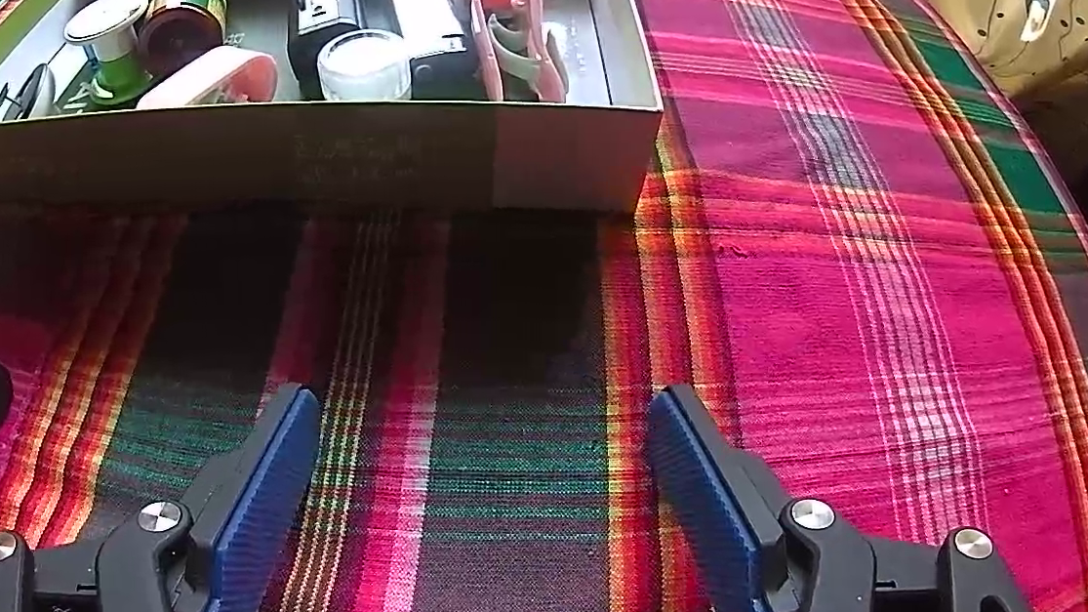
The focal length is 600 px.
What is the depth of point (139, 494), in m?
0.110
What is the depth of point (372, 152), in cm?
14.1
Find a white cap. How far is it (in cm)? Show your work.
Pixel: (366, 65)
Edge pixels: (317, 65), (410, 65)
Span in pixels = 410 - 317 = 93 px
Actual span ~ 2.7 cm
Depth = focal length * actual span / span in pixels = 600 * 2.7 / 93 = 17.4 cm
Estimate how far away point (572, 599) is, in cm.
9.9
